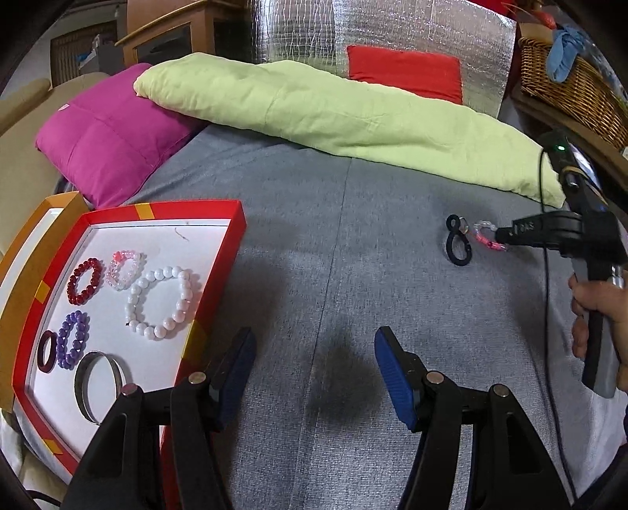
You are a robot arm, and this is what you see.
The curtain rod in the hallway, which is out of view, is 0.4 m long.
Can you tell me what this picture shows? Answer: Black gripper jaws reach over a grey fabric surface with a red-rimmed tray of bracelets on the left, cushions at the back, and a hand holding a black device on the right near two more small loops.
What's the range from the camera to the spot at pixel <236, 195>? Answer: 0.258 meters.
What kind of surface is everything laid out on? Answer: Grey fabric, like a bed or sofa cover
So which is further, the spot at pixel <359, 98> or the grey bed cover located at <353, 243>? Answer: The spot at pixel <359, 98>.
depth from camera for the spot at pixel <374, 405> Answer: 0.126 meters.
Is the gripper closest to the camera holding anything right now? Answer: Nothing, its jaws are open and empty
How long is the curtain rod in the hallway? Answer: The curtain rod in the hallway is 0.4 m long.
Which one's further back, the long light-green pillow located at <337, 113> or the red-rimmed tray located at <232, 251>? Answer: The long light-green pillow.
